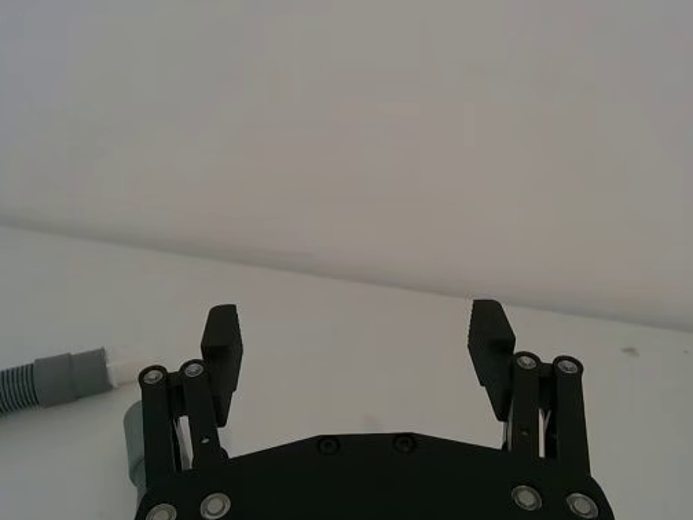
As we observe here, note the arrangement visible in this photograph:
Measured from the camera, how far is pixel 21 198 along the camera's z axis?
1.711 ft

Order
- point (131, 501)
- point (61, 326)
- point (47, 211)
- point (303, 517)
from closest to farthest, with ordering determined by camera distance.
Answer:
point (303, 517) → point (131, 501) → point (61, 326) → point (47, 211)

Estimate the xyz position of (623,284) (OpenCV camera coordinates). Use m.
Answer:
(0.200, 0.017, 0.393)

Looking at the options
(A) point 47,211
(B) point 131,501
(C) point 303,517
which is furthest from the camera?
(A) point 47,211

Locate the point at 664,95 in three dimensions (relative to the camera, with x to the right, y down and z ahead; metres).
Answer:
(0.192, -0.099, 0.327)

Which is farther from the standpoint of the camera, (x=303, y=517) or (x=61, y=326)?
(x=61, y=326)

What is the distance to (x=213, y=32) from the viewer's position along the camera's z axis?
1.291 ft

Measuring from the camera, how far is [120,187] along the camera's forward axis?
48.3 centimetres

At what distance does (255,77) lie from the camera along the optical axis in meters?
0.40

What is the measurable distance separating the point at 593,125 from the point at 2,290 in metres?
0.41

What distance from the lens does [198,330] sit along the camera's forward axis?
1.139 feet

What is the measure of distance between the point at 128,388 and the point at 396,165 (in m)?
0.23

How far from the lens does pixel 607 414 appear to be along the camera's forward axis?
0.31 m

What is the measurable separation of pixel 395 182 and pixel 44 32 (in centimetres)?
30.8

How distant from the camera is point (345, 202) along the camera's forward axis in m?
0.43

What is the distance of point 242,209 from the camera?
46.0cm

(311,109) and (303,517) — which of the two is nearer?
(303,517)

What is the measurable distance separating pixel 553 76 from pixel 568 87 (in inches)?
0.47

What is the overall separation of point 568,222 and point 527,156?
0.06 m

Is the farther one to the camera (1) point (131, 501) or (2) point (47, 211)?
(2) point (47, 211)

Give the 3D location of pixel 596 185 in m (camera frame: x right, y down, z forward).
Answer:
(0.167, -0.050, 0.364)

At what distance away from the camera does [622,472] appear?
28.0 centimetres

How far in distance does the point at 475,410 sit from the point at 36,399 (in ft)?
0.79
